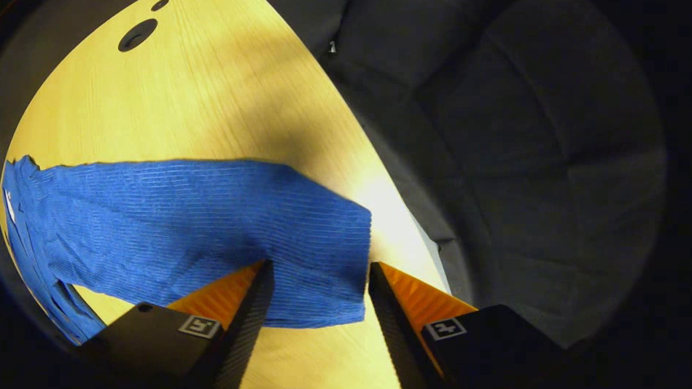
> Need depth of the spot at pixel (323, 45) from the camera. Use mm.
618
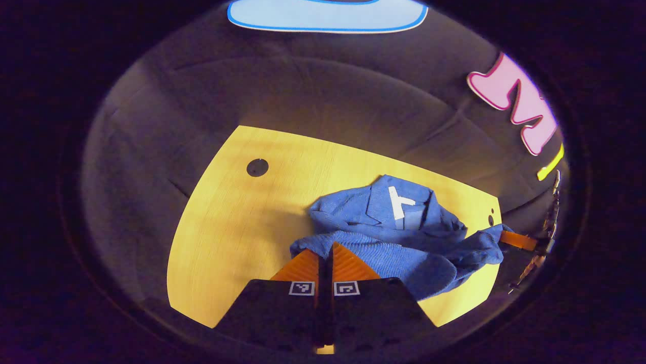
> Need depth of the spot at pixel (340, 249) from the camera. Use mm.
122
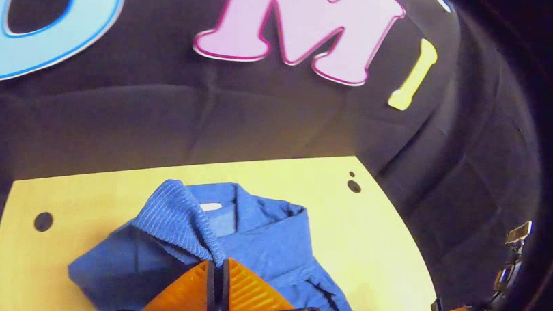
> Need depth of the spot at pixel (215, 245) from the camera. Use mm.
138
